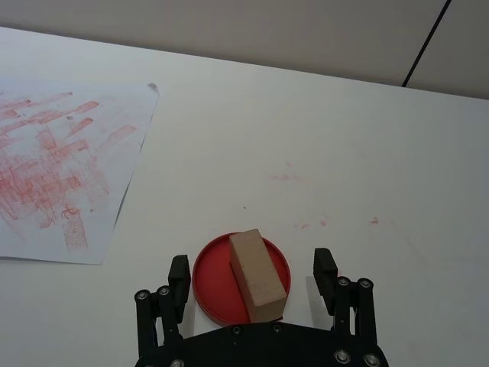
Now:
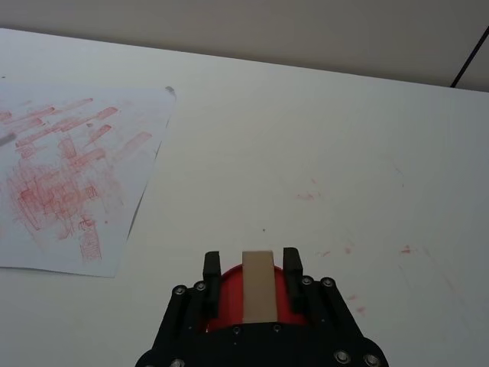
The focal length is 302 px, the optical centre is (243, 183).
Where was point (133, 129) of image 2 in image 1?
[115, 122]
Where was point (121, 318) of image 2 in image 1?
[112, 301]
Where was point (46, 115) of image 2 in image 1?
[21, 107]
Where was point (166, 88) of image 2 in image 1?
[149, 85]
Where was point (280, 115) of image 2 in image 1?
[259, 111]
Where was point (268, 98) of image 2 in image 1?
[248, 96]
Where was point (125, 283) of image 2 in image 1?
[114, 268]
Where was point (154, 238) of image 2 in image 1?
[142, 224]
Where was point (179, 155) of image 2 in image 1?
[163, 147]
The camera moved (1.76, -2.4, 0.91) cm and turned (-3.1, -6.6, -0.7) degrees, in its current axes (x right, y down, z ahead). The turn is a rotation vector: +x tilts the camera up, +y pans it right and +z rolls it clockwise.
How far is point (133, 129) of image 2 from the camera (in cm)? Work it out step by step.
Same point in image 1: (115, 122)
Lens distortion: small
With the camera's turn undone = (115, 122) rotated by (3.1, 6.6, 0.7) degrees = (154, 106)
Shift in y = 106 - 129 = -23 px
Pixels from centre = 106 - 183 = -77 px
Depth = (focal length * move down - pixels from centre * move ahead) / shift = (302 * (-2.4) - (-77) * 0.91) / (-23) = (-724.8 - (-70.07)) / (-23) = -654.73 / (-23) = 28.5 cm
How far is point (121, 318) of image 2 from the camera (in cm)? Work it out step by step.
Same point in image 1: (112, 301)
Lens distortion: small
With the camera's turn undone = (112, 301) rotated by (3.1, 6.6, 0.7) degrees = (152, 277)
Shift in y = 277 - 318 = -41 px
Pixels from centre = 277 - 183 = 94 px
Depth = (focal length * move down - pixels from centre * move ahead) / shift = (302 * (-2.4) - 94 * 0.91) / (-41) = (-724.8 - 85.54) / (-41) = -810.34 / (-41) = 19.8 cm
